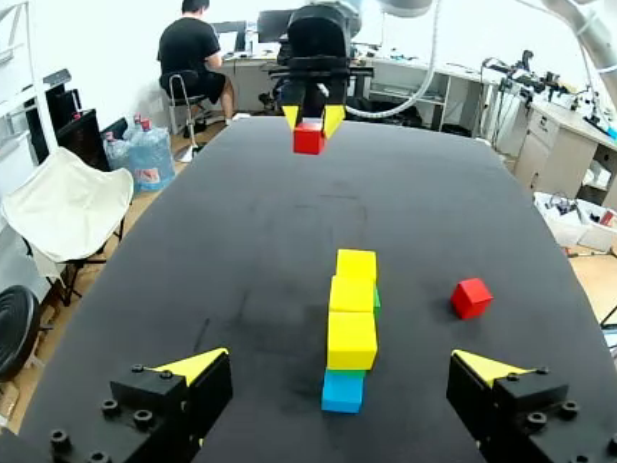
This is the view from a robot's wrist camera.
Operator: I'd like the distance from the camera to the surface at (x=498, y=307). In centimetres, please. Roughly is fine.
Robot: 29 cm
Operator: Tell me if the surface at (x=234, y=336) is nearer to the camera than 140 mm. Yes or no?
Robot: no
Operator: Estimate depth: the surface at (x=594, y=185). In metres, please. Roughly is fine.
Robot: 1.43 m
